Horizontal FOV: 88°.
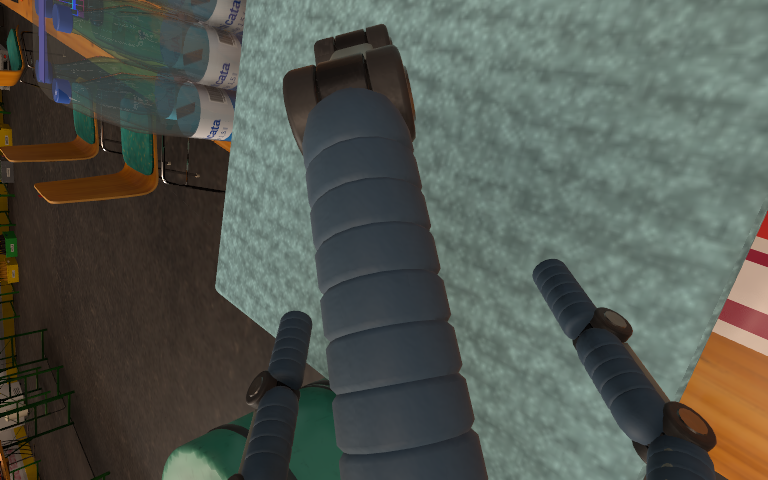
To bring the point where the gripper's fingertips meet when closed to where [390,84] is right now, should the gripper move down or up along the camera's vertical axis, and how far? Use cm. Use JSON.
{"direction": "up", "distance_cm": 2.0}

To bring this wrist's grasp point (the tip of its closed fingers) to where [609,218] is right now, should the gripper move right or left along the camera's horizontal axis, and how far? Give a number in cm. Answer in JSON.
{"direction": "right", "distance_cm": 17.2}

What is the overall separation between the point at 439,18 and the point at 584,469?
445 millimetres

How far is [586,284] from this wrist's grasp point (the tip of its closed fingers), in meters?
0.230

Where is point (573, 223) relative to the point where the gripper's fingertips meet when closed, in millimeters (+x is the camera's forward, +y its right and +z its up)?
(163, 152, 12)

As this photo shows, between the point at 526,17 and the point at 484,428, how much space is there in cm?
39.1

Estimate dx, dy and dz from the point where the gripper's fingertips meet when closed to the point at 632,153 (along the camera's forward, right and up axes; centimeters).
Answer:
(13.3, 18.3, 6.5)

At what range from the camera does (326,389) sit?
1.987 ft

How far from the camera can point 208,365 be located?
2865mm

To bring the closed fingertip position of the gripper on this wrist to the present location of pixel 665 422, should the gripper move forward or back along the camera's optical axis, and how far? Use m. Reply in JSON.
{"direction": "back", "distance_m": 0.057}

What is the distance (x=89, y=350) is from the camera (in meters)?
4.959

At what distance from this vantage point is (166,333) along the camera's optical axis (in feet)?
10.861

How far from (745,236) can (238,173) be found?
636mm

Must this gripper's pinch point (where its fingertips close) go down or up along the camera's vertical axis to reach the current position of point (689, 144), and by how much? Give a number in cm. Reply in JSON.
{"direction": "up", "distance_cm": 6.6}

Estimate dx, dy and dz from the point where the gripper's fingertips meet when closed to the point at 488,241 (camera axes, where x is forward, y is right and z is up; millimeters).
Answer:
(213, 93, -3)

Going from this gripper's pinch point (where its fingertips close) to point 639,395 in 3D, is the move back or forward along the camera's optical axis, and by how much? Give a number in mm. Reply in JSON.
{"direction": "back", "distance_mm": 50}

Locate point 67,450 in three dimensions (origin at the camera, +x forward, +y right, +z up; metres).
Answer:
(6.458, -5.116, -3.403)

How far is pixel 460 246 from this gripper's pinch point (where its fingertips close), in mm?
243

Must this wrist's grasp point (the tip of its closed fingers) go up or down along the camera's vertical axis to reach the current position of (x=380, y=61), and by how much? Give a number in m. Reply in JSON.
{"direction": "up", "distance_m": 0.023}

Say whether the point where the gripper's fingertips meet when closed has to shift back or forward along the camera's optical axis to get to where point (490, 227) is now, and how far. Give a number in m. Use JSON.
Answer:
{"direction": "forward", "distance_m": 0.211}
